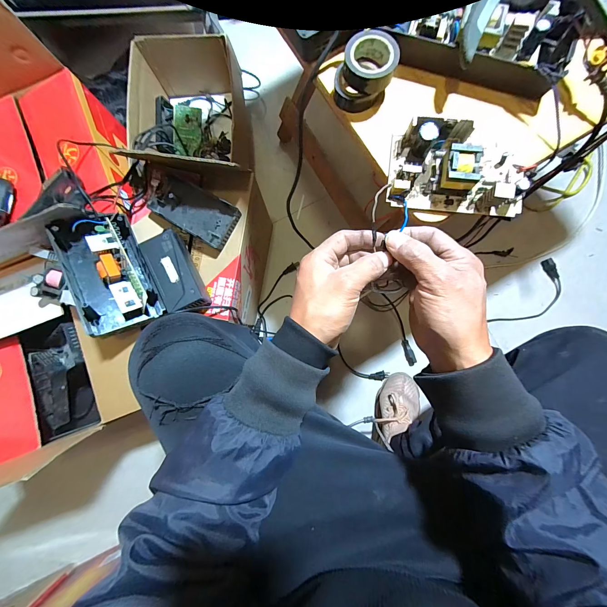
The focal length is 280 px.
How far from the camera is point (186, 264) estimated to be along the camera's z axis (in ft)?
1.705

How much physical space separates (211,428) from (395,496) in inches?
9.29

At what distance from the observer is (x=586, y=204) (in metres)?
0.785

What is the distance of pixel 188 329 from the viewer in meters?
0.300

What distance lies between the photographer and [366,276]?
0.252m

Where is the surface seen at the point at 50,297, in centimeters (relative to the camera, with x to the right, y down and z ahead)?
(-51.0, -1.1, 56.0)

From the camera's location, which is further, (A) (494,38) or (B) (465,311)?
(A) (494,38)

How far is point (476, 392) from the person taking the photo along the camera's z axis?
0.233 meters

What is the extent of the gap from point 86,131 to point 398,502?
34.97 inches

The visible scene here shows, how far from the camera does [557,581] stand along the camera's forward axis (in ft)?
0.670

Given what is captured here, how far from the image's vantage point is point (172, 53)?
0.747 metres

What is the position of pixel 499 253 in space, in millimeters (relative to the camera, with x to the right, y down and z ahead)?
(555, -142, 788)

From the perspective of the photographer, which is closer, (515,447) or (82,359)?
(515,447)

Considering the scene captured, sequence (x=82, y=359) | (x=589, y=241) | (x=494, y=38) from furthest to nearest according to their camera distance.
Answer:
1. (x=589, y=241)
2. (x=82, y=359)
3. (x=494, y=38)

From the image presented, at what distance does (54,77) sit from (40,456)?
2.600 feet

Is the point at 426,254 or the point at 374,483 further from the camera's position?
the point at 374,483

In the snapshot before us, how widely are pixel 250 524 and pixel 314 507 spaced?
0.110 meters

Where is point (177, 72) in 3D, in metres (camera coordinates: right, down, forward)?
(-0.357, -0.658, 0.792)

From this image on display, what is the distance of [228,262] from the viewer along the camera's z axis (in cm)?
56.5

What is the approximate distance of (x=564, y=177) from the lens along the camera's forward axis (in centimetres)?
79.2

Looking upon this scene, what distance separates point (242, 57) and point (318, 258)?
1.018 meters

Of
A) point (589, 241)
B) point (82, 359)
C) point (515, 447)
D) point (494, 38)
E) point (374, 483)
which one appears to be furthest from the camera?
point (589, 241)

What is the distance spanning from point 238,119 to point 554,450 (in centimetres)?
83.7
